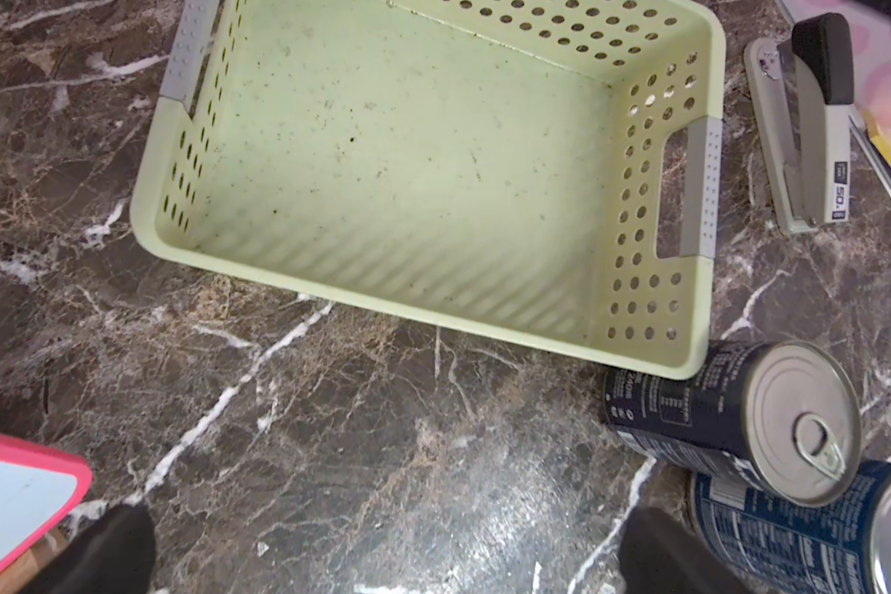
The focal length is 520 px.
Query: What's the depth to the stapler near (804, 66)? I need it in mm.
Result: 389 millimetres
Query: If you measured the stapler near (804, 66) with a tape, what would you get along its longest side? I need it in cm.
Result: 14.2 centimetres
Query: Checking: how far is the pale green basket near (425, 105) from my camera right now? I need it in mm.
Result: 350 millimetres
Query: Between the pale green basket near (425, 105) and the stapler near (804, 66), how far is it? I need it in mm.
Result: 294 millimetres
